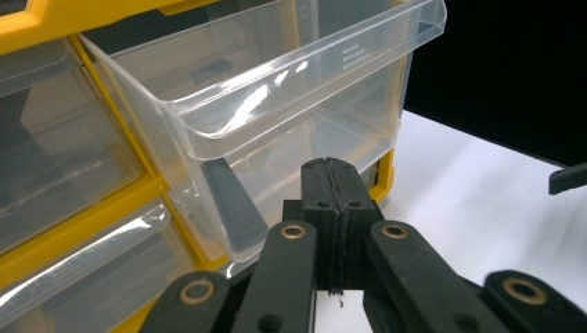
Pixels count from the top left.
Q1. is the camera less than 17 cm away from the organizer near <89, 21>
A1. yep

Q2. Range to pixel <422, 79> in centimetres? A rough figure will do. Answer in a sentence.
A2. The distance from the camera to pixel <422, 79> is 130 cm.

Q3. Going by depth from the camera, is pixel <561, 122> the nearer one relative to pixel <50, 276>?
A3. nope

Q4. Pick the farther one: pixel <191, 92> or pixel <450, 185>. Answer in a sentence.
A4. Of pixel <191, 92> and pixel <450, 185>, the more remote from the camera is pixel <450, 185>.

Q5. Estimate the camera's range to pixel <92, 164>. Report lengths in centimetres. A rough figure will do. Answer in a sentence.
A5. The camera sees pixel <92, 164> at a depth of 15 cm.

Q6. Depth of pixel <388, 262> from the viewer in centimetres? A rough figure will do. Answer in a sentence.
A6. The image puts pixel <388, 262> at a depth of 6 cm.

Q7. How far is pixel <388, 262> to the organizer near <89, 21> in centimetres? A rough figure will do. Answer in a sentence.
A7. Between pixel <388, 262> and the organizer near <89, 21>, the distance is 14 cm.

